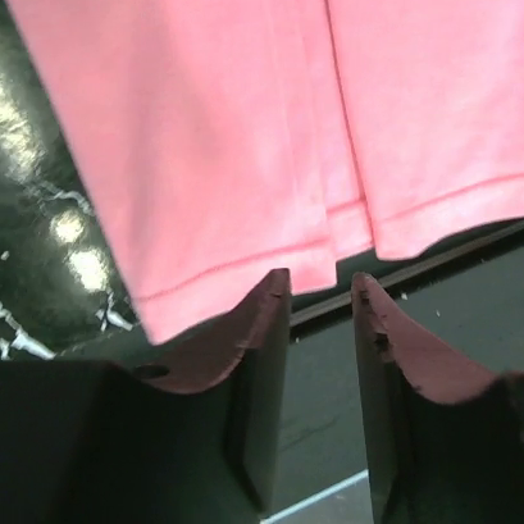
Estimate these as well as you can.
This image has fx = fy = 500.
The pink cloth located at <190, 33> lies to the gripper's left.
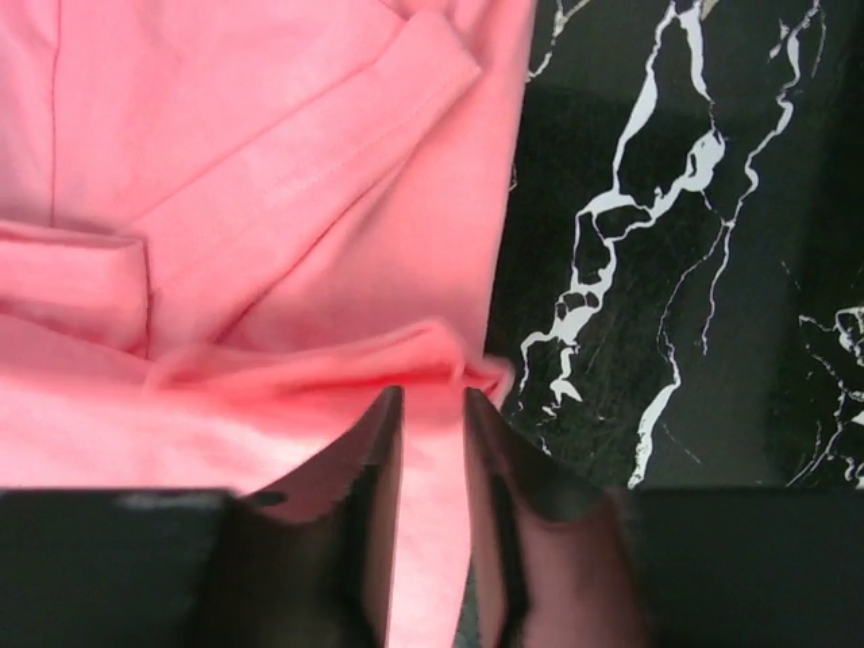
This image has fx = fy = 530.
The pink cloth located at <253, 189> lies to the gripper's left.
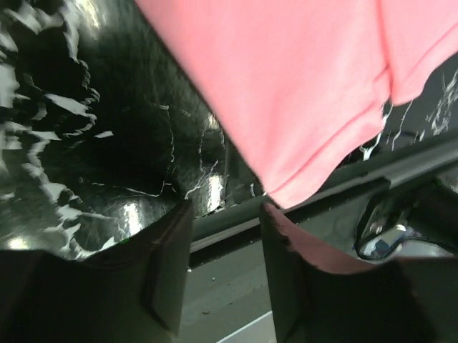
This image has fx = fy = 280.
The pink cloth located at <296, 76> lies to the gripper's right.
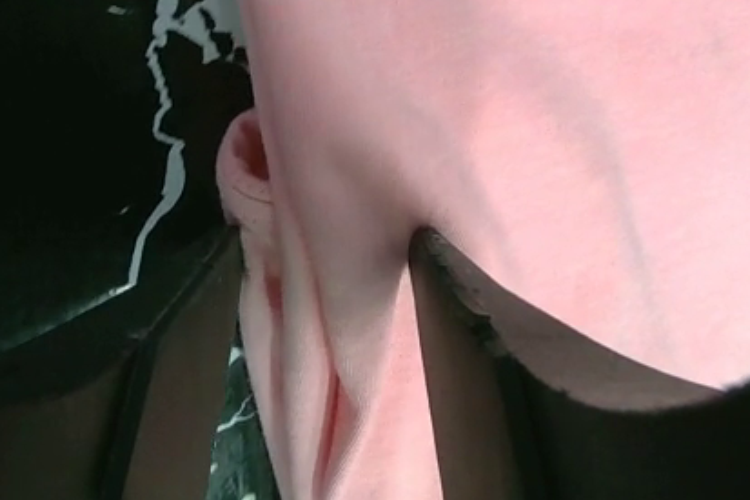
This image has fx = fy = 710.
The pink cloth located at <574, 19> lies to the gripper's right.
